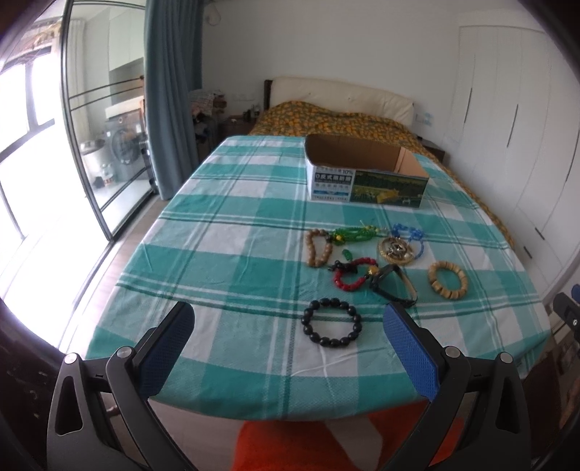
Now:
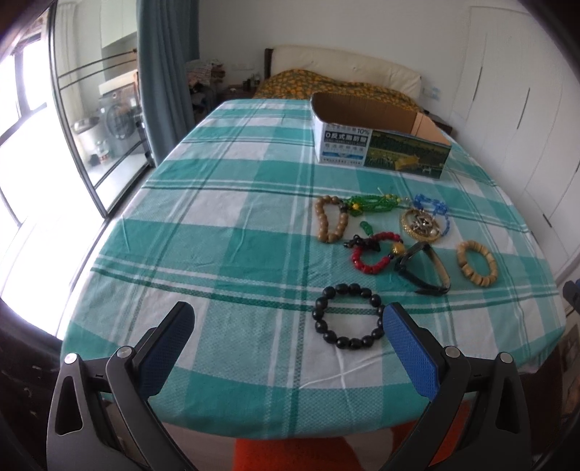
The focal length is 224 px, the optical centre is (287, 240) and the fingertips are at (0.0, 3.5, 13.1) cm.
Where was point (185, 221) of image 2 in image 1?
[199, 248]
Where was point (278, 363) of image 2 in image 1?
[275, 357]
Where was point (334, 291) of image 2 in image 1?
[318, 303]
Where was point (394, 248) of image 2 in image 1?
[370, 270]
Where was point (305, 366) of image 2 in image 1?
[296, 359]
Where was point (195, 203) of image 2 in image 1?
[207, 234]
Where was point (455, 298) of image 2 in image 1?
[424, 309]
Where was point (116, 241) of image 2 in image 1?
[139, 262]
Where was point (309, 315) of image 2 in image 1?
[299, 321]
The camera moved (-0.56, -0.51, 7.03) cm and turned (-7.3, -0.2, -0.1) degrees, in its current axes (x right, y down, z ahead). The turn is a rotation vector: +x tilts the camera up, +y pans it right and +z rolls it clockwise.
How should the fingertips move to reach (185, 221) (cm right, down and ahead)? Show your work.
Same point in image 1: (199, 248)
Lens distortion: too large to triangulate
Depth ~ 27.9 cm
Right of the camera ~ -13.8 cm
Down from the camera ~ -2.5 cm
From the fingertips = (right, down, depth) - fingertips = (-13.8, -2.5, 27.9) - (0.0, 3.5, 13.1) = (-13.8, -6.0, 14.8) cm
Between the fingers? no
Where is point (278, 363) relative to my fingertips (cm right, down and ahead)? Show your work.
Same point in image 1: (275, 357)
Lens distortion: large, but it mostly cancels out here
Without the rotation = (275, 357) rotated by (7.3, 0.2, 0.1) degrees = (276, 323)
Disparity in y = 323 - 363 = -40 px
Pixels from centre = 323 - 240 = 83 px
Depth = (focal length * move down - pixels from centre * move ahead) / disparity = (224 * (-0.51) - 83 * 7.03) / (-40) = (-114.24 - 583.49) / (-40) = -697.73 / (-40) = 17.4 cm
Right of the camera ~ -0.8 cm
Down from the camera ~ 10.8 cm
From the fingertips = (right, down, depth) - fingertips = (-0.8, 10.8, 17.4) - (0.0, 3.5, 13.1) = (-0.8, 7.3, 4.3) cm
Between the fingers? no
